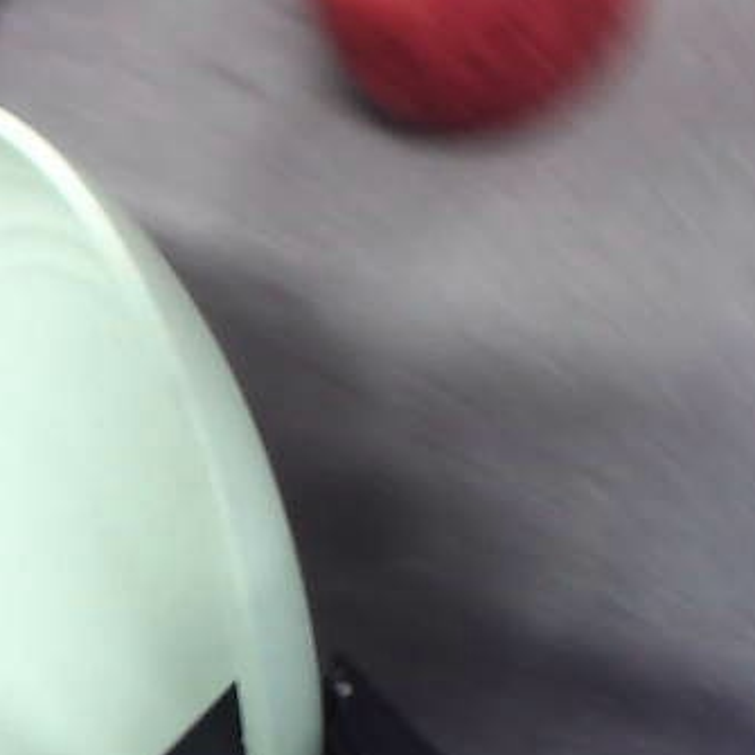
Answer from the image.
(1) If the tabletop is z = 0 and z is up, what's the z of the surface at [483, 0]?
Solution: It's 45 millimeters up.
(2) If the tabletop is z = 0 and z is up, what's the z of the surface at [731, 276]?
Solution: It's 0 millimeters up.
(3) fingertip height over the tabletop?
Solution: The drop is 87 millimeters.
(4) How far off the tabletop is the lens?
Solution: It's 209 millimeters up.
